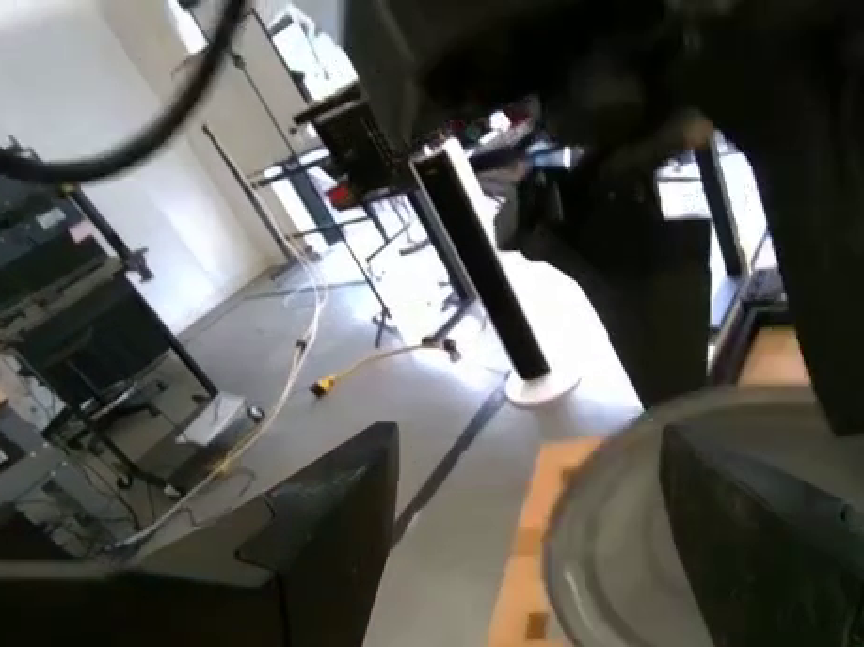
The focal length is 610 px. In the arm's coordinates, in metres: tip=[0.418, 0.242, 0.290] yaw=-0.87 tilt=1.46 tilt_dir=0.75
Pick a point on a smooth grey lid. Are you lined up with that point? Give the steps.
Smooth grey lid: pixel (625, 546)
Going straight down, the gripper lands at: (614, 603)
Error right in the picture ~ 0.005 m
Error up in the picture ~ 0.011 m
Picture right, in the arm's axes = (cos(yaw), sin(yaw)) = (cos(-0.87), sin(-0.87)) = (0.645, -0.764)
Picture up, in the arm's axes = (-sin(yaw), cos(yaw)) = (0.764, 0.645)
Move = error right * picture right + error up * picture up = 0.005 * (0.645, -0.764) + 0.011 * (0.764, 0.645) = (0.012, 0.003) m
Target = tip + move = (0.418, 0.242) + (0.012, 0.003) = (0.430, 0.245) m
Distance to move = sqrt(0.012**2 + 0.003**2) = 0.012 m
Lined up (within 0.02 m)? 0.012 < 0.02, so yes
